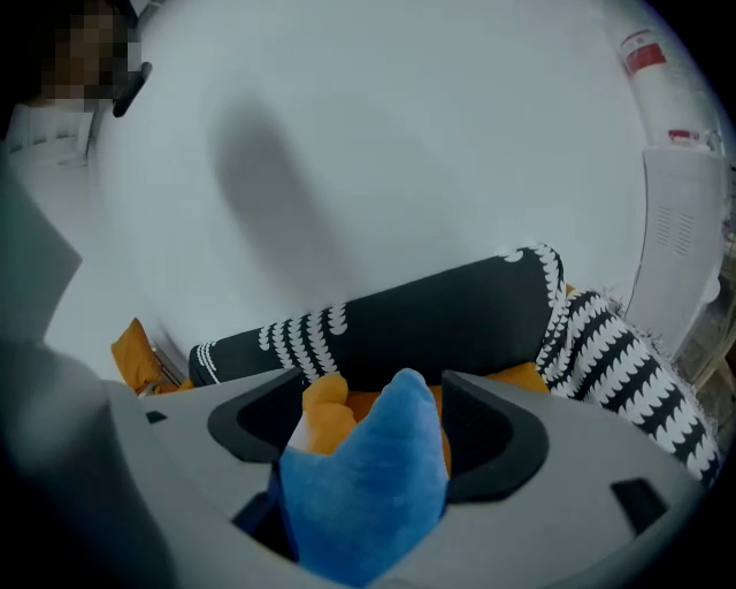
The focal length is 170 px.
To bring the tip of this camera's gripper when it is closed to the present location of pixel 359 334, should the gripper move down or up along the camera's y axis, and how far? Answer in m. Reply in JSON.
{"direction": "down", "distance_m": 0.038}

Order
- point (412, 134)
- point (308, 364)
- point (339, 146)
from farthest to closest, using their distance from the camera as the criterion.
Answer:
point (308, 364)
point (339, 146)
point (412, 134)

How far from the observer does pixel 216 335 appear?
0.592 metres

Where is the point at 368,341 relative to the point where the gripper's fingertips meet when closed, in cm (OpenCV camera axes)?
(0.7, 5.2, 25.2)

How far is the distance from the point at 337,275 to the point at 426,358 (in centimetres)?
25.7

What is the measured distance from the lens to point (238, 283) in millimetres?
438

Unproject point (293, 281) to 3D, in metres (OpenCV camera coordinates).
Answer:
(-0.182, -0.024, 0.404)

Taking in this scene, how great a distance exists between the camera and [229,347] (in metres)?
0.535

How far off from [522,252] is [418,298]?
0.754 ft

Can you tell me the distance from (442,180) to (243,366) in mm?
788

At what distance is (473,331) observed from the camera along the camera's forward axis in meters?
0.298

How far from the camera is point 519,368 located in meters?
0.268

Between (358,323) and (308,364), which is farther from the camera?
(308,364)

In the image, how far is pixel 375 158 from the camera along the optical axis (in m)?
0.263

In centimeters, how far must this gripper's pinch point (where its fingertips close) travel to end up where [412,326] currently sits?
24.3

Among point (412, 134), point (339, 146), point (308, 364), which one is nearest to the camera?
point (412, 134)

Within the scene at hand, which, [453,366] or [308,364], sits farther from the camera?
[308,364]

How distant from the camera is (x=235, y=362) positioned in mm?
532

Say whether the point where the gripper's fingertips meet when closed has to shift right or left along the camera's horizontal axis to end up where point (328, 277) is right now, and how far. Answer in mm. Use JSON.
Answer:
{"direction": "left", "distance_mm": 84}

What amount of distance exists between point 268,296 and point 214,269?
0.699ft

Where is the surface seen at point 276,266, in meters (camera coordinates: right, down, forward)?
(-0.224, -0.061, 0.392)

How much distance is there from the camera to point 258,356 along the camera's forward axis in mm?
475

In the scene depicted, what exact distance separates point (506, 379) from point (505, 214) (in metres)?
0.316

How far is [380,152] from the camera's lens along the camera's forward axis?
0.843 feet

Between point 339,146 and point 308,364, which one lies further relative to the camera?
point 308,364

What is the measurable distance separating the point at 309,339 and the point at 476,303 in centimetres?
37.1

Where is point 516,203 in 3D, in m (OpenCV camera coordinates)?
(0.285, -0.170, 0.253)
